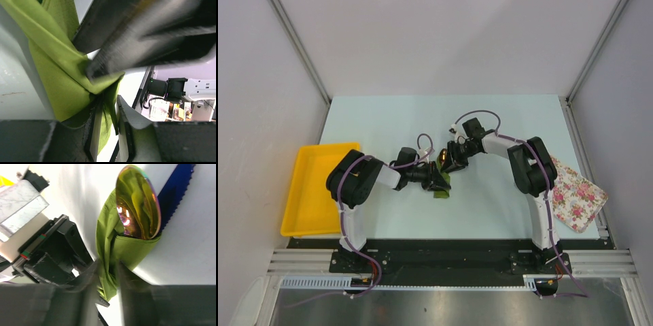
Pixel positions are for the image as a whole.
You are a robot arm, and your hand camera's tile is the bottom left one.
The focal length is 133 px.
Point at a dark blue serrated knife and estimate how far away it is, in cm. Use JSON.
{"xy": [177, 191], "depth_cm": 8.1}
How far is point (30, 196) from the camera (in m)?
0.096
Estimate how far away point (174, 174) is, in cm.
7.8
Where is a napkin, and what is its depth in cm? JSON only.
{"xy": [111, 248], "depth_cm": 13.4}
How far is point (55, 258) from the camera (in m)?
0.154
